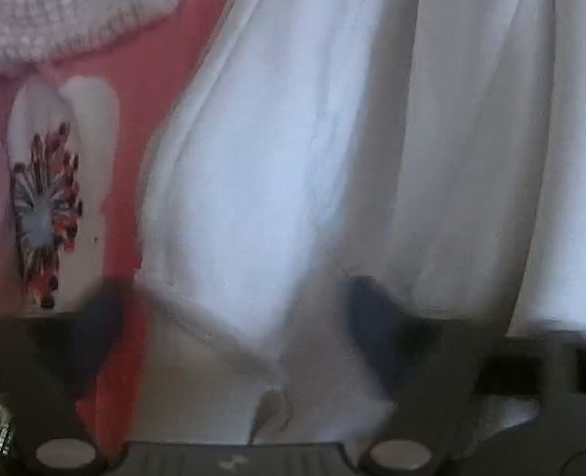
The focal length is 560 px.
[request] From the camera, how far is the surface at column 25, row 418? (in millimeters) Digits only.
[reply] 63
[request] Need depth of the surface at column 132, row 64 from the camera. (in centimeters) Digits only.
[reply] 34.3
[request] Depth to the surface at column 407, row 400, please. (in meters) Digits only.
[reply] 0.073
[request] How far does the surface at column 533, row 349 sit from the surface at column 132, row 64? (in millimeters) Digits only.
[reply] 322
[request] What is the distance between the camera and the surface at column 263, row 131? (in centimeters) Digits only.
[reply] 15.5
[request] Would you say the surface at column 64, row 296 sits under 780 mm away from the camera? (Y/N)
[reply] Y
